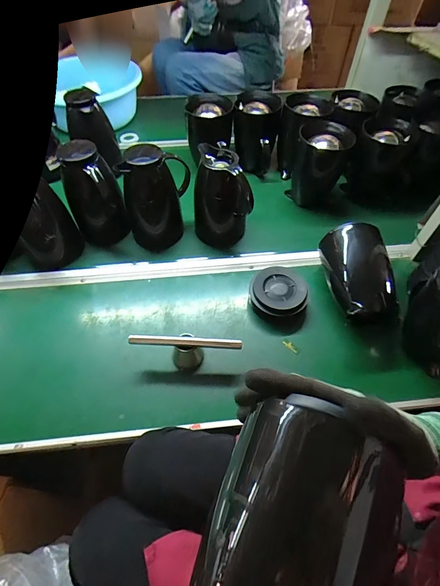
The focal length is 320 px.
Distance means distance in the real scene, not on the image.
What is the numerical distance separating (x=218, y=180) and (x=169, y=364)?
0.419 metres

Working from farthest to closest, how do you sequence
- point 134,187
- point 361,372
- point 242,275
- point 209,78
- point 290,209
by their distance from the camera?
1. point 209,78
2. point 290,209
3. point 242,275
4. point 134,187
5. point 361,372

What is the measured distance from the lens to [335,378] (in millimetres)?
611

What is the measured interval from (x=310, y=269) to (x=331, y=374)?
9.66 inches

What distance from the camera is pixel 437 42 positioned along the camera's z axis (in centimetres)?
77.9

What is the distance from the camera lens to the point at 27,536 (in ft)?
1.811

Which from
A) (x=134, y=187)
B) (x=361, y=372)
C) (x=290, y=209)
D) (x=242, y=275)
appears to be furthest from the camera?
(x=290, y=209)

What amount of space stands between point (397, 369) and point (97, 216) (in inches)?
28.12

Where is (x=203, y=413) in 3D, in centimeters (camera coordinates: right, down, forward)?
(-2.9, 21.1, 55.5)

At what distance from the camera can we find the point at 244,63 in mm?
1262

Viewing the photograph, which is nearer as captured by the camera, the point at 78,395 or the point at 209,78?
the point at 78,395

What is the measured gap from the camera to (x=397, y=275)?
31.25 inches

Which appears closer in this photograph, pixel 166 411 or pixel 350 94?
pixel 166 411

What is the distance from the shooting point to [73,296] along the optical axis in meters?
0.699

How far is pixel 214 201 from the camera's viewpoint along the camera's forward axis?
746 mm

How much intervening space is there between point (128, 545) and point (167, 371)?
256 mm

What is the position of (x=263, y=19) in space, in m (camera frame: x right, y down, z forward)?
(0.171, -1.082, 1.252)

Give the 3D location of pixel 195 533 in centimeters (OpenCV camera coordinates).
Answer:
(-3.4, 33.9, 44.5)

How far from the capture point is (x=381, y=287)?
0.790 meters

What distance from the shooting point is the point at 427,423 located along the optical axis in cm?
27.8

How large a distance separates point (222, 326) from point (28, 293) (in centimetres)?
43.3

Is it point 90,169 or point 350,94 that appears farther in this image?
point 350,94

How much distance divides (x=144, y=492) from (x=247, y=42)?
1.571m
